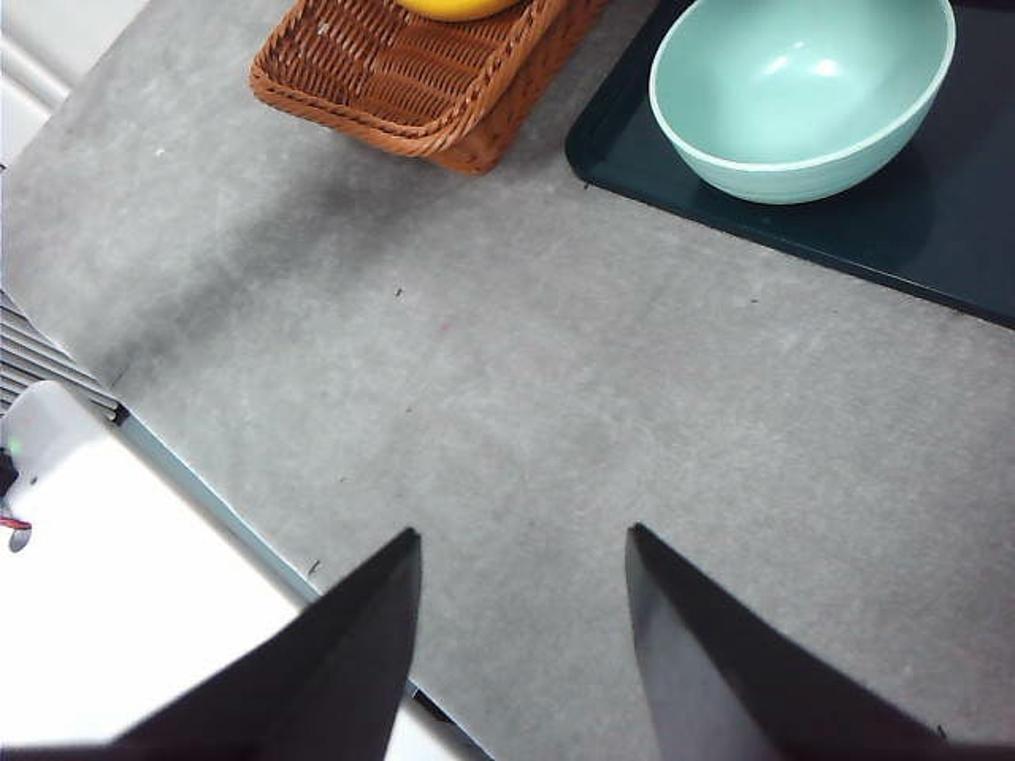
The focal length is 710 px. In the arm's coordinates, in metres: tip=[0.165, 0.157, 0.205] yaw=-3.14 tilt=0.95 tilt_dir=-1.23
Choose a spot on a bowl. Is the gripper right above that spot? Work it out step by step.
Bowl: at (801, 95)
Where the gripper would land: (726, 675)
Error right in the picture ≈ 0.073 m
Error up in the picture ≈ 0.262 m
Picture right, in the arm's axes = (cos(yaw), sin(yaw)) = (cos(-3.14), sin(-3.14)) = (-1.000, -0.002)
Picture up, in the arm's axes = (-sin(yaw), cos(yaw)) = (0.002, -1.000)
Move = error right * picture right + error up * picture up = 0.073 * (-1.000, -0.002) + 0.262 * (0.002, -1.000) = (-0.072, -0.262) m
Target = tip + move = (0.165, 0.157) + (-0.072, -0.262) = (0.093, -0.105) m
Length of the move = sqrt((-0.072)^2 + (-0.262)^2) = 0.272 m
Lined up (within 0.02 m)? 0.272 >= 0.02, so no
